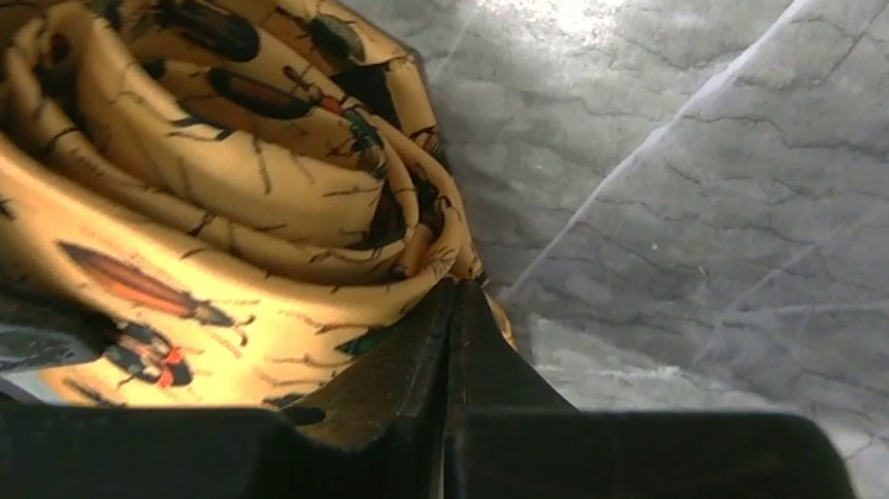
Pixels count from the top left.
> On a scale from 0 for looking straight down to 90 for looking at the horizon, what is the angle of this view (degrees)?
45
